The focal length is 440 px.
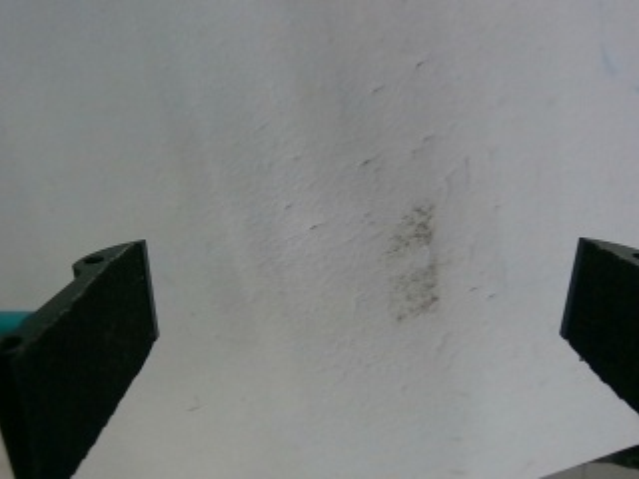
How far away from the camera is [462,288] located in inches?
8.06

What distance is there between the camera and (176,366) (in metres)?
0.192

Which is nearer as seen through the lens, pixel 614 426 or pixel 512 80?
pixel 512 80

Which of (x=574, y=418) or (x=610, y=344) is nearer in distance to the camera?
(x=610, y=344)

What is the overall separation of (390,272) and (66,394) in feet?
0.486

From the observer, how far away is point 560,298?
216 millimetres

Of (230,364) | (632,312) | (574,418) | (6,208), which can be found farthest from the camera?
(574,418)

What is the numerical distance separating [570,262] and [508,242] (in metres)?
0.037

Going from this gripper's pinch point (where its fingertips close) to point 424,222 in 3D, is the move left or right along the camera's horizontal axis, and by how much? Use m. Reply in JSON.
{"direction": "right", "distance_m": 0.039}

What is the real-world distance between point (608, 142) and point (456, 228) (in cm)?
7.9

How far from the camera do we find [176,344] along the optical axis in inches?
7.43

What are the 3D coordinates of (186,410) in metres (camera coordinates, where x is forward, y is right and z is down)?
(0.199, -0.061, 0.079)

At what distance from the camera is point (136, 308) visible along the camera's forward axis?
0.091m

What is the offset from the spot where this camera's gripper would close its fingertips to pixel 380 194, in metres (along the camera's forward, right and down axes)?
(0.072, 0.019, -0.025)

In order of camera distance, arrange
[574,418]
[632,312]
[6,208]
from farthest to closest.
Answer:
[574,418] > [6,208] > [632,312]

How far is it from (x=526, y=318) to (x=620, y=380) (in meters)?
0.140

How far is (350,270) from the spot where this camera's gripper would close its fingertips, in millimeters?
80

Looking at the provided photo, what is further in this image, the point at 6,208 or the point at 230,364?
the point at 230,364

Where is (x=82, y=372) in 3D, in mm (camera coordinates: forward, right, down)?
(71, -39, 22)

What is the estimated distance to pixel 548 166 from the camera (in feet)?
0.639

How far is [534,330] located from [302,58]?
0.170 metres

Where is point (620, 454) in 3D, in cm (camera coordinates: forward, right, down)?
(25.3, 17.4, 12.4)

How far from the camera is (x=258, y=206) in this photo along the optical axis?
177 mm

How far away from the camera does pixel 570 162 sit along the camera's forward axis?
0.196 m

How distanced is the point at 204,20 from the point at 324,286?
0.115 metres

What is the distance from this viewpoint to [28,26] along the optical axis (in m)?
0.146

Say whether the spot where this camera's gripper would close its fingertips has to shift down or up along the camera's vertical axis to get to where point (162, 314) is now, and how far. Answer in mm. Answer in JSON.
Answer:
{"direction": "down", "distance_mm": 26}
